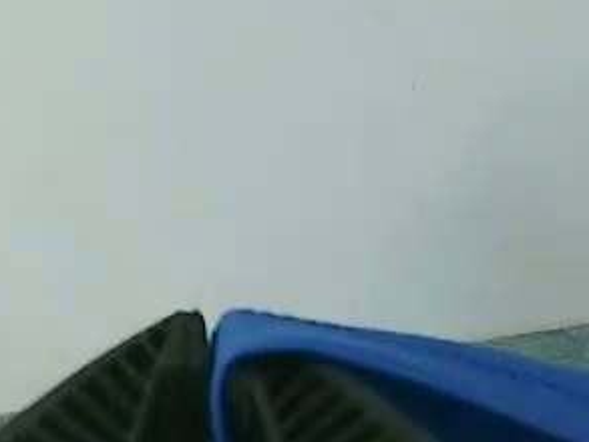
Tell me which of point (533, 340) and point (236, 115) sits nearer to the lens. Point (236, 115)
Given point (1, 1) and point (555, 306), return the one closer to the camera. Point (1, 1)
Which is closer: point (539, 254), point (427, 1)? Point (427, 1)
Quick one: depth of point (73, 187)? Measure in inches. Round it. ~20 inches
